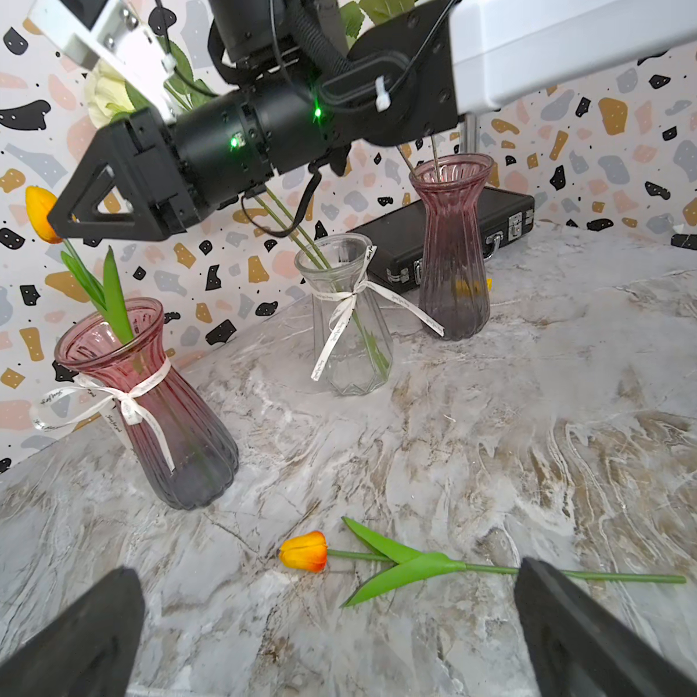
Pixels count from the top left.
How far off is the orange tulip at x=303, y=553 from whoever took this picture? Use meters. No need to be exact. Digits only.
0.35

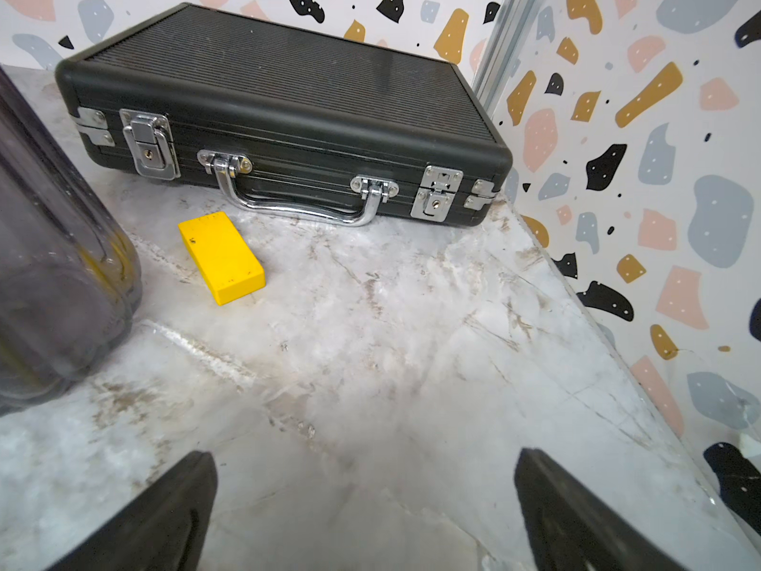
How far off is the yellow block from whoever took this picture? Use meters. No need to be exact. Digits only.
0.19

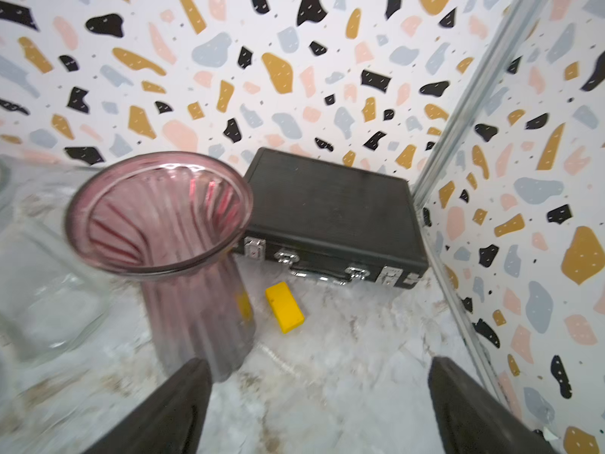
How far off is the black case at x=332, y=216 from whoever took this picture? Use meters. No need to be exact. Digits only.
0.38

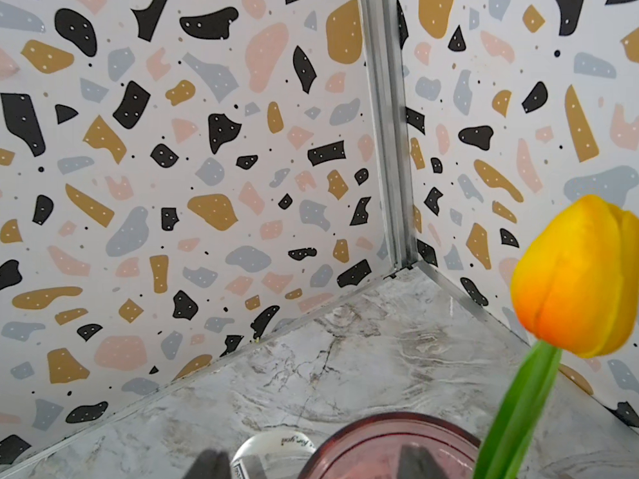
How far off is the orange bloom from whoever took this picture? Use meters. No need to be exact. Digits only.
0.12

